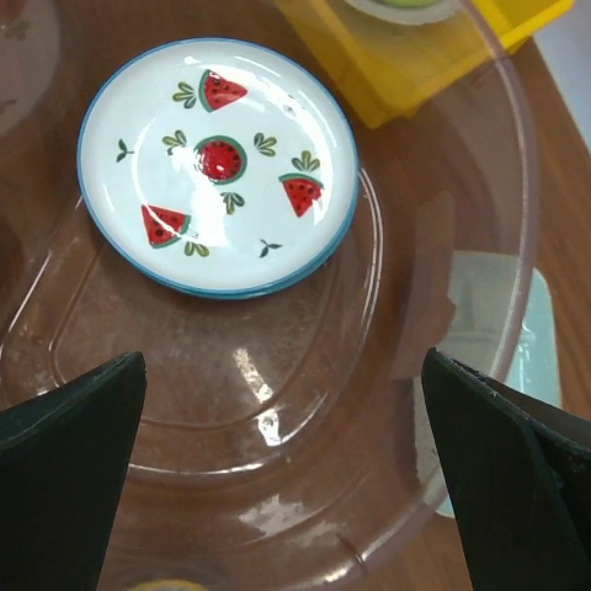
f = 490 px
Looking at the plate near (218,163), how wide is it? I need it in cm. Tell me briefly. Something like 20.8 cm.
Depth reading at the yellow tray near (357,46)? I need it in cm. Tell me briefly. The yellow tray near (357,46) sits about 37.2 cm away.
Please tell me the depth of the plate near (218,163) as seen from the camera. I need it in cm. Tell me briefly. Its depth is about 36.9 cm.
